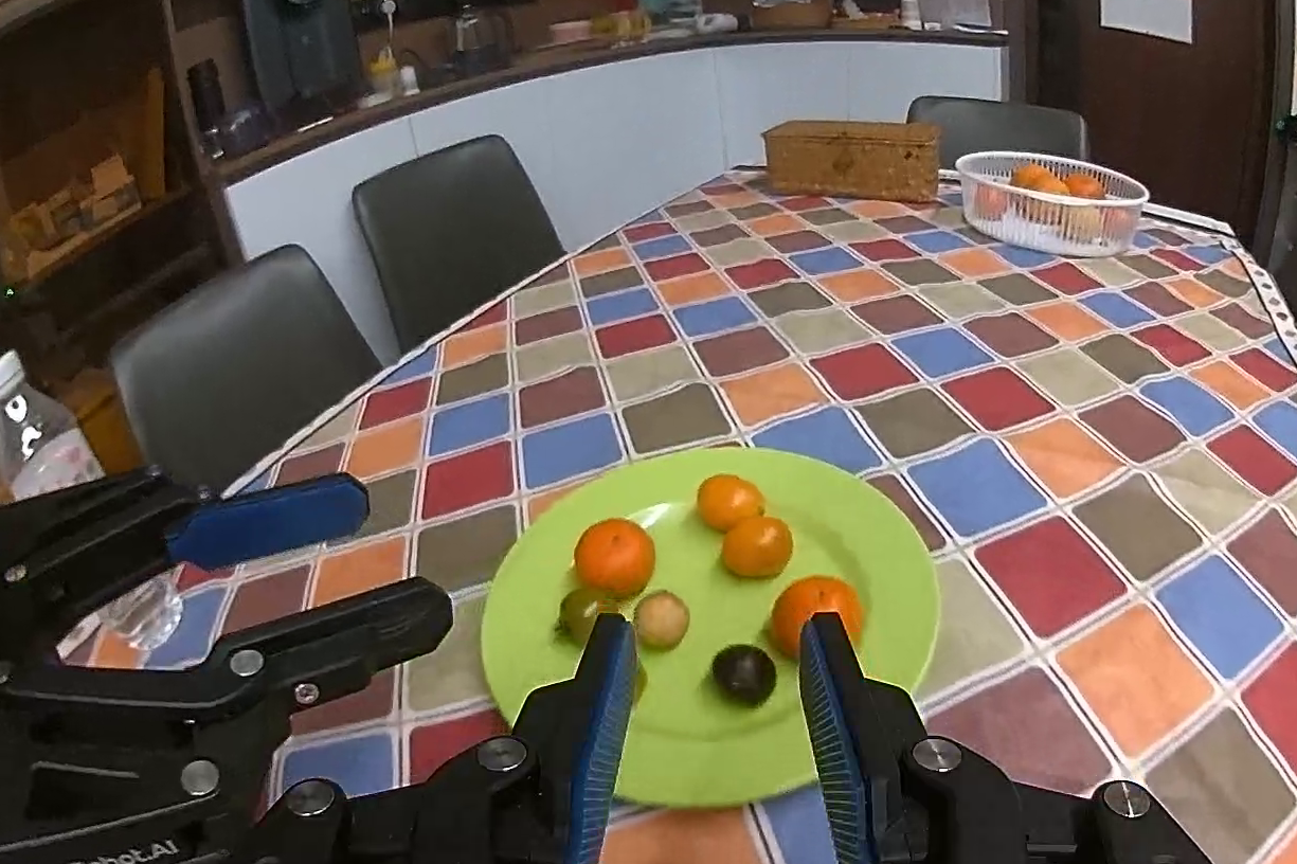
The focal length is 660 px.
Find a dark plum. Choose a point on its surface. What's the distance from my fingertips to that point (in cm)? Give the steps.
Where the fingertips would meet: at (722, 635), depth ≈ 12.9 cm
Dark plum: at (745, 675), depth ≈ 25.8 cm
Forward = object depth - fingertip depth = 25.8 - 12.9 = 12.9 cm
Right of the fingertips ≈ 1.1 cm
Down from the fingertips ≈ 5.3 cm
Straight-line distance = √(forward² + right² + down²) = √(12.9² + 1.1² + 5.3²) = 14.0 cm
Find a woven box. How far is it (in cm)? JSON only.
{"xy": [853, 159], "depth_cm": 84.5}
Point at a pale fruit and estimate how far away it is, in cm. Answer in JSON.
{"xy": [661, 618], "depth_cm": 28.5}
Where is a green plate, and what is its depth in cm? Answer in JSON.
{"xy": [878, 532], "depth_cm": 32.4}
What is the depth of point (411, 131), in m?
1.01
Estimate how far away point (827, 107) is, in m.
1.75
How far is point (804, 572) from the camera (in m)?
0.32
